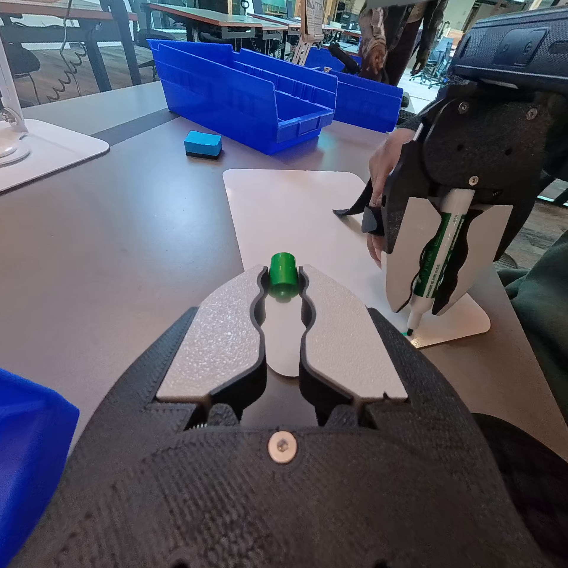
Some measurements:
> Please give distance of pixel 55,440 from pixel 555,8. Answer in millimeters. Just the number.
267
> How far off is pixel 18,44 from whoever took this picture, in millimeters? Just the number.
1501
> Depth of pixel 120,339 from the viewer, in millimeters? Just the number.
172
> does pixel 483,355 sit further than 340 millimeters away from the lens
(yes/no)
no
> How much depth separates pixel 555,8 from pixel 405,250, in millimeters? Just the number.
80
